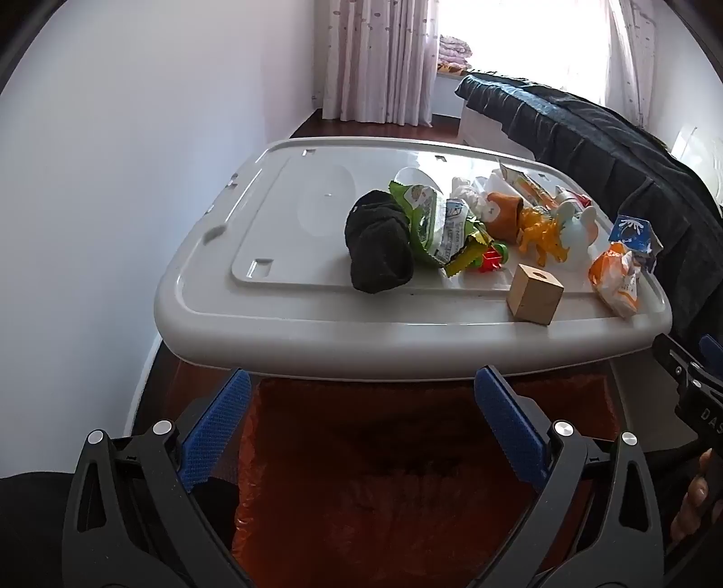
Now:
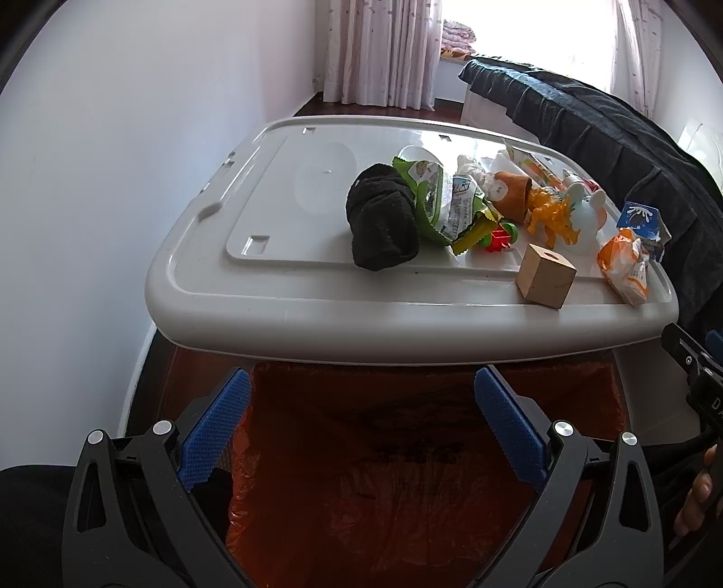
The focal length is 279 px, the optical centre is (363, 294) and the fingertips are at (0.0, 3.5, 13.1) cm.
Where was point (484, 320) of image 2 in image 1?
[477, 337]
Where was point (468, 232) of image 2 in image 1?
[460, 255]
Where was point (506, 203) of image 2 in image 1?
[498, 224]
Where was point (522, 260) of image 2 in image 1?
[512, 279]
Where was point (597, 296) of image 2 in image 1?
[588, 311]
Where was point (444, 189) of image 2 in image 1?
[437, 213]
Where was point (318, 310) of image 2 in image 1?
[321, 330]
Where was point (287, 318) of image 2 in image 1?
[291, 337]
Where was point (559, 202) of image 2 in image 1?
[549, 221]
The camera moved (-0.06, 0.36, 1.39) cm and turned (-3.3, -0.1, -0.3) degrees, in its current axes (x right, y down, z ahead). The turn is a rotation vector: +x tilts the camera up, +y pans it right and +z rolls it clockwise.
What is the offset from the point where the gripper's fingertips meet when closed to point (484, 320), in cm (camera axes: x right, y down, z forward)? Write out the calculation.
In image 1: (477, 337)
Lens distortion: small
Without the rotation = (477, 337) rotated by (3.3, 0.1, 0.3) degrees = (477, 321)
Disparity in x = 477 - 484 = -7 px, too small to triangulate
Estimated depth ≈ 17.3 cm
Right of the camera ≈ 8.0 cm
Down from the camera ≈ 1.7 cm
Offset = (right, down, depth) - fingertips = (8.0, 1.7, 17.3) - (0.0, 3.5, 13.1) = (8.0, -1.8, 4.2) cm
Between the fingers? no
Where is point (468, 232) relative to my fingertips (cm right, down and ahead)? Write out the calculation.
In image 1: (460, 255)
Lens distortion: small
Without the rotation = (460, 255) rotated by (3.3, 0.1, 0.3) degrees = (462, 239)
Disparity in y = 239 - 232 = 7 px, too small to triangulate
Estimated depth ≈ 19.9 cm
Right of the camera ≈ 8.1 cm
Down from the camera ≈ -4.8 cm
Offset = (right, down, depth) - fingertips = (8.1, -4.8, 19.9) - (0.0, 3.5, 13.1) = (8.1, -8.3, 6.8) cm
Between the fingers? no
